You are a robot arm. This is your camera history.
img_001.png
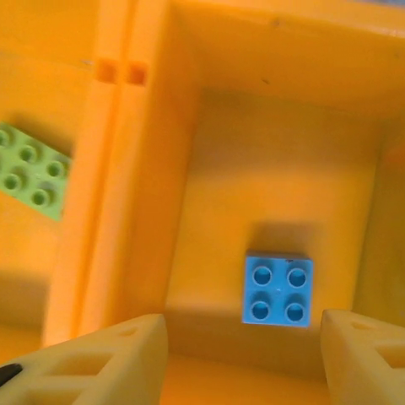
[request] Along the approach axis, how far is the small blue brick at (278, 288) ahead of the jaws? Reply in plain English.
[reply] The forward offset of the small blue brick at (278, 288) from the gripper's fingertips along the gripper's pointing direction is 0.053 meters.
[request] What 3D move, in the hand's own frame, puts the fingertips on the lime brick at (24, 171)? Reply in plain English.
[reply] The three-part move needed to put the fingertips on the lime brick at (24, 171) is 0.110 meters to the left, 0.016 meters up and 0.087 meters forward.
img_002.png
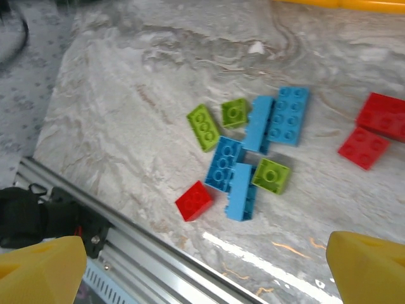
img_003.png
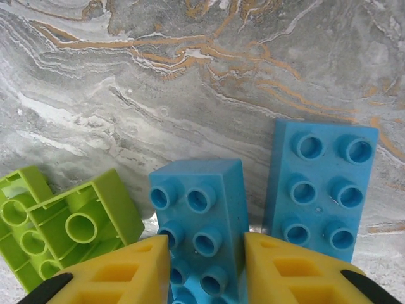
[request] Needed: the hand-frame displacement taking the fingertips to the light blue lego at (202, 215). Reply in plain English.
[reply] In the end effector's own frame, reaching the light blue lego at (202, 215) takes a move of 0.001 meters to the left, 0.016 meters up and 0.002 meters back.
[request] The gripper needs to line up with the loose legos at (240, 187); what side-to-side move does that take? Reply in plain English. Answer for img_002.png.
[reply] The side-to-side move that centers the gripper on the loose legos at (240, 187) is 0.040 meters to the right.
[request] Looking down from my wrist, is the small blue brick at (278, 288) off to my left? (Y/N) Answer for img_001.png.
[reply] N
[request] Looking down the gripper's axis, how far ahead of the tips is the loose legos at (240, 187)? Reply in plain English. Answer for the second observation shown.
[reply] The gripper's remaining advance to be level with the loose legos at (240, 187) is 0.163 meters.
